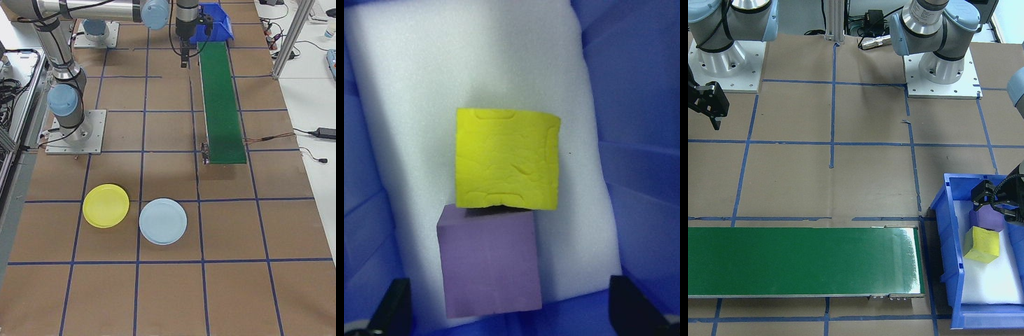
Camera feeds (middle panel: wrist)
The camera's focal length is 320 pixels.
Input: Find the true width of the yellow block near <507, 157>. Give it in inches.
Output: 2.4
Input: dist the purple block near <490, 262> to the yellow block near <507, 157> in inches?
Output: 2.4
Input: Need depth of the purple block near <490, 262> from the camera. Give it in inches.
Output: 7.5
